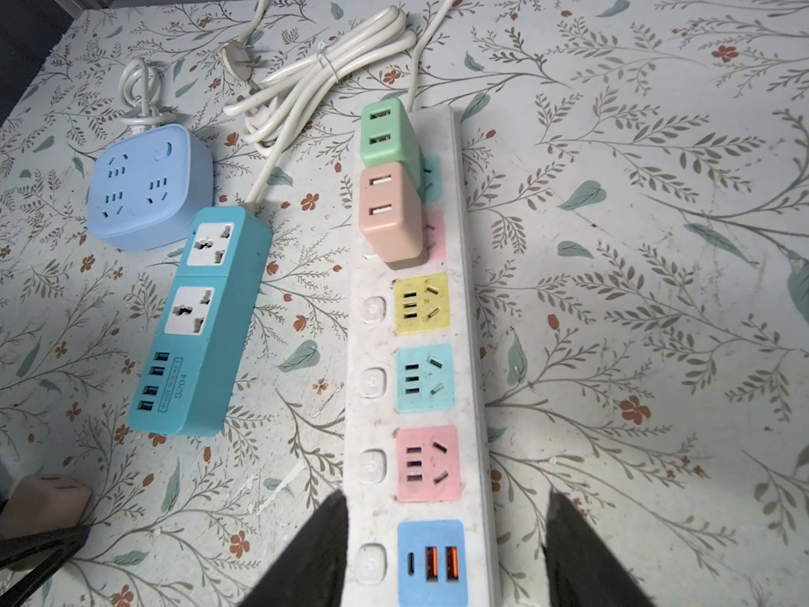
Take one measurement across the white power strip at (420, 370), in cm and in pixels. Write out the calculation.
Physical size ≈ 7.6 cm
Endpoints: (348, 370), (477, 370)
Apparent size = 477 − 348 = 129 px
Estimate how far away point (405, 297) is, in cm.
21.8
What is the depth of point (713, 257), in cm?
21.3
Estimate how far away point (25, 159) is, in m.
0.423
